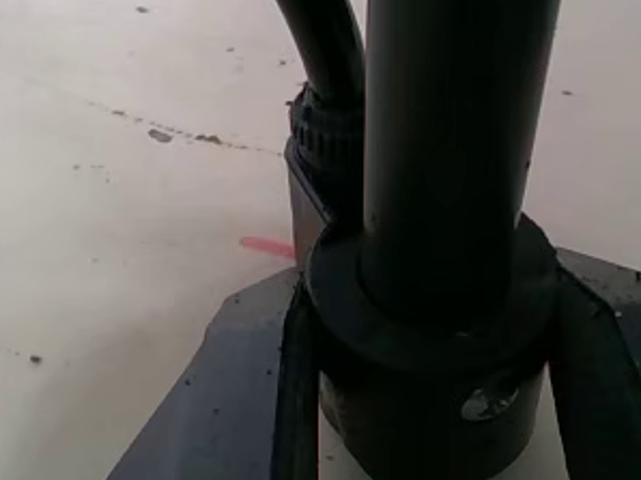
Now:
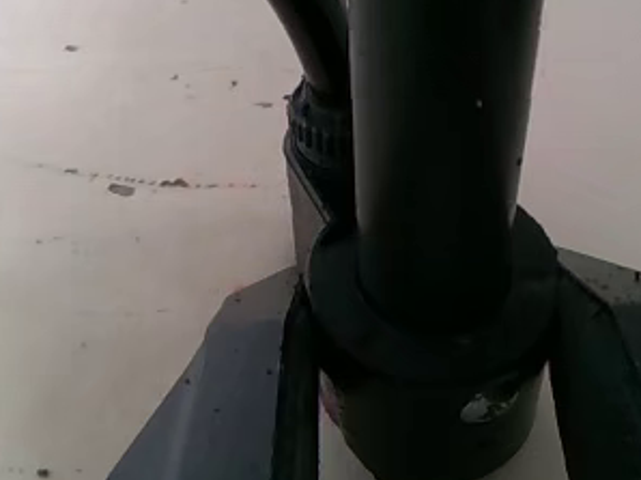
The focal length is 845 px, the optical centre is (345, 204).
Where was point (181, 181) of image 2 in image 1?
[215, 138]
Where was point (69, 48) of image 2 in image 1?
[141, 9]
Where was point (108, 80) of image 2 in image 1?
[170, 42]
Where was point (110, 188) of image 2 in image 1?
[150, 133]
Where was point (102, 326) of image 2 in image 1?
[117, 246]
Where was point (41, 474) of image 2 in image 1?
[36, 359]
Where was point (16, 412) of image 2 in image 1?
[26, 304]
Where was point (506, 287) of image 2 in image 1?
on the gripper
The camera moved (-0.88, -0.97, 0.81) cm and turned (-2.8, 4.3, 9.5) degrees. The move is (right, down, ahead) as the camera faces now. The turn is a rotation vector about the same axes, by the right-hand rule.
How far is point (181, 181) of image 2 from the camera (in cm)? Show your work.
In image 1: (215, 138)
Lens distortion: small
Corrected for the turn = (215, 138) rotated by (2.8, -4.3, -9.5) degrees = (136, 123)
Parallax in y = 123 - 181 = -58 px
Pixels from centre = 123 - 204 = -81 px
Depth = (focal length · move down - pixels from centre · move ahead) / parallax = (845 · (-0.97) - (-81) · 0.81) / (-58) = (-819.65 - (-65.61)) / (-58) = -754.04 / (-58) = 13.0 cm
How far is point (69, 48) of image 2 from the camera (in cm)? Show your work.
In image 1: (141, 9)
Lens distortion: small
Corrected for the turn = (141, 9) rotated by (2.8, -4.3, -9.5) degrees = (36, 3)
Parallax in y = 3 - 48 = -45 px
Pixels from centre = 3 - 204 = -201 px
Depth = (focal length · move down - pixels from centre · move ahead) / parallax = (845 · (-0.97) - (-201) · 0.81) / (-45) = (-819.65 - (-162.81)) / (-45) = -656.84 / (-45) = 14.6 cm
